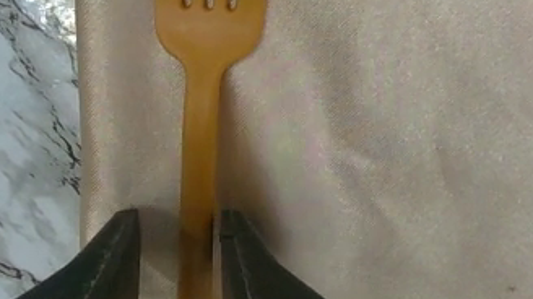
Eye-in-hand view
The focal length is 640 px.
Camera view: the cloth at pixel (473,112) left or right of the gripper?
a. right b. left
a.

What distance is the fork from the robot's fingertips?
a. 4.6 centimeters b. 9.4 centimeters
a.

